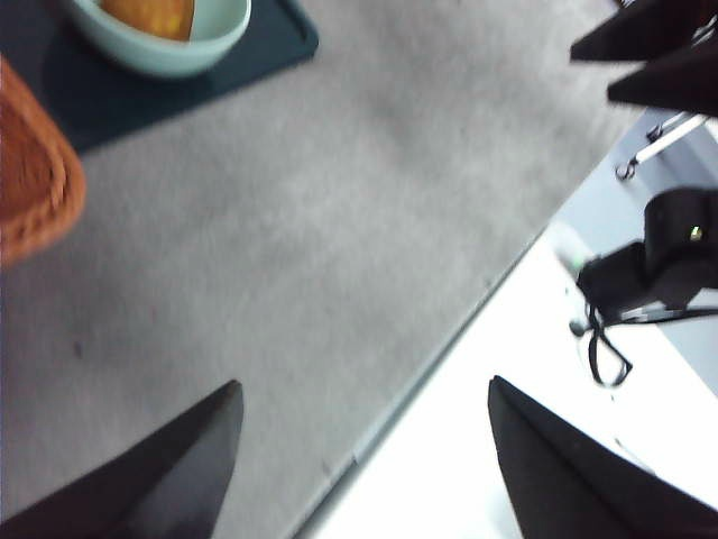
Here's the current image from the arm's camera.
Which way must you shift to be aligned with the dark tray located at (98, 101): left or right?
left
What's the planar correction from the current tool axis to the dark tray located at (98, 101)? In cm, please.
left by 17.4, then up by 5.7
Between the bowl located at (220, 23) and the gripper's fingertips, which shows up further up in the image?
the bowl located at (220, 23)
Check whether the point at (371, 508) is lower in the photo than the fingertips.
yes
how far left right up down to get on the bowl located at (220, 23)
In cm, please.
left by 10.8, then up by 10.9
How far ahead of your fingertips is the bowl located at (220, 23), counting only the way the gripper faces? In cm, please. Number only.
30.6
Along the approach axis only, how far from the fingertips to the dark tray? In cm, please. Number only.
24.2
